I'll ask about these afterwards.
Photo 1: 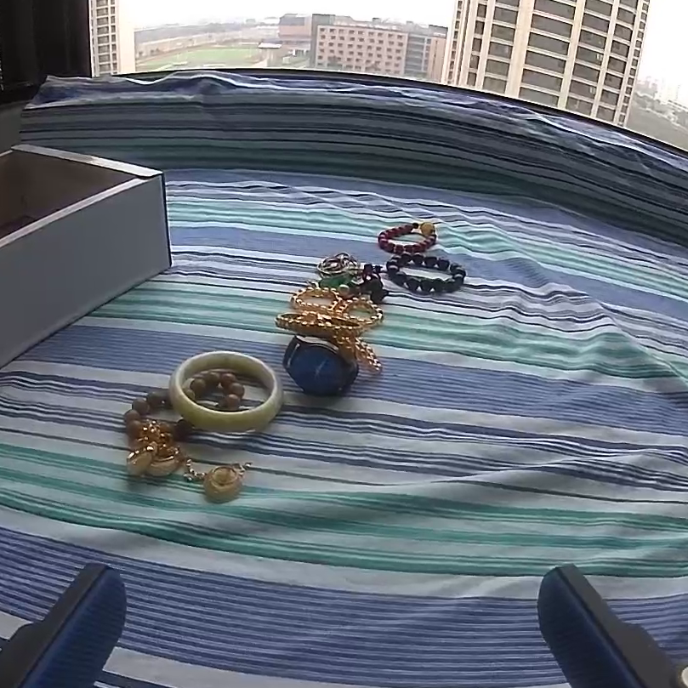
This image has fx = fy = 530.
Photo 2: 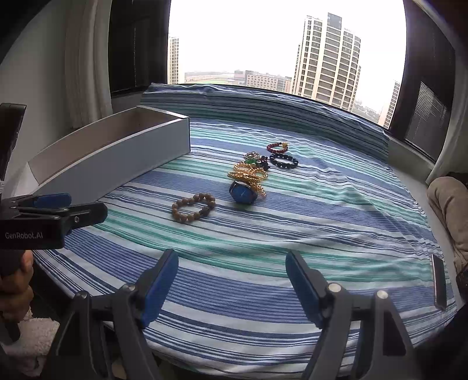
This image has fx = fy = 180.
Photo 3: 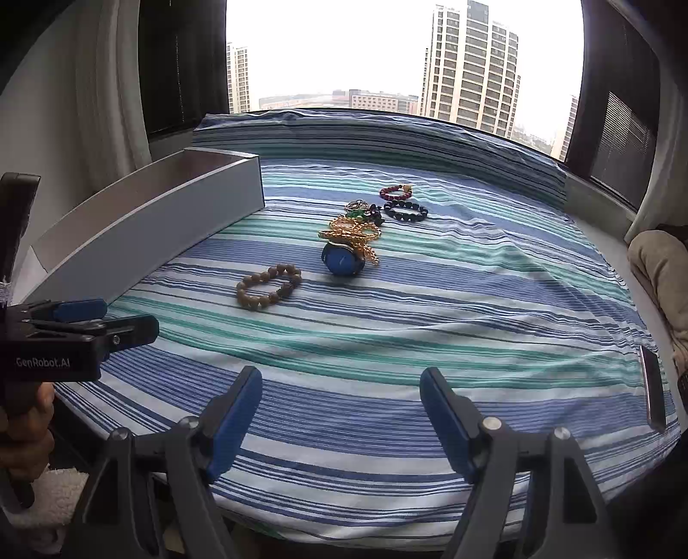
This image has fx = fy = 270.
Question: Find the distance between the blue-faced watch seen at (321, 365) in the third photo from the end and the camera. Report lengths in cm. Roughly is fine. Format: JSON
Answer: {"answer_cm": 35}

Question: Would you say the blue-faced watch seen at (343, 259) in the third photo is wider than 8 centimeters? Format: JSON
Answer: {"answer": false}

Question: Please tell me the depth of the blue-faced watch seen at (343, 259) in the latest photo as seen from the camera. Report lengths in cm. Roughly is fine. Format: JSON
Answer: {"answer_cm": 30}

